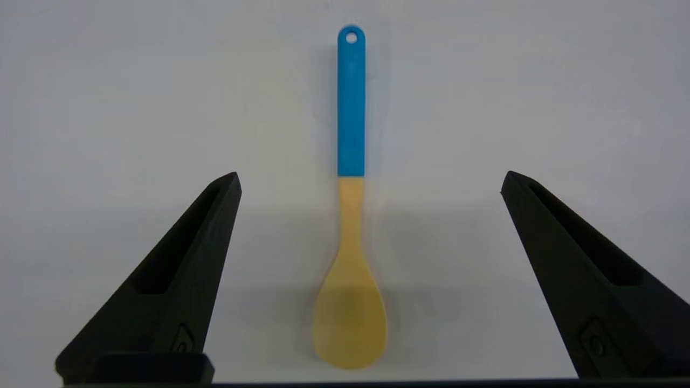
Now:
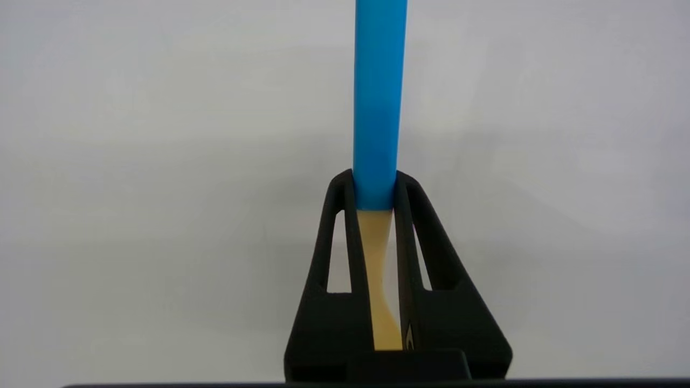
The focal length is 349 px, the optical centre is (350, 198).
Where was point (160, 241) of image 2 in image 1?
[150, 129]
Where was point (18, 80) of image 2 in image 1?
out of view
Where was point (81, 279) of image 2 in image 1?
[68, 167]
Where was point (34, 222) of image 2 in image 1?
[30, 110]
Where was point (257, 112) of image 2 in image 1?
[249, 14]
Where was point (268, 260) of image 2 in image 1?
[250, 147]
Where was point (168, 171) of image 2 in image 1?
[165, 64]
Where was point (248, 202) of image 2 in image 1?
[235, 92]
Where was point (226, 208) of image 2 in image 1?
[215, 98]
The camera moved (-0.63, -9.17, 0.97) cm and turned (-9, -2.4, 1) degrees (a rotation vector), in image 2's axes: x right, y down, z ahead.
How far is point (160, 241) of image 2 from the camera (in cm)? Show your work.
Same point in image 1: (150, 129)
Lens distortion: small
Corrected for the turn = (150, 129) rotated by (9, 2.4, -1) degrees = (159, 76)
Disparity in y = 76 − 241 = -165 px
Pixels from centre = 76 − 198 = -122 px
Depth = (focal length × move down − pixels from centre × move ahead) ÷ disparity = (349 × (-9.17) − (-122) × 0.97) ÷ (-165) = (-3200.33 − (-118.34)) ÷ (-165) = -3081.99 ÷ (-165) = 18.7 cm
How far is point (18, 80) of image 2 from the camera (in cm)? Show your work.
Same point in image 1: out of view, so can't triangulate
Depth by eye ≈ 17.3 cm
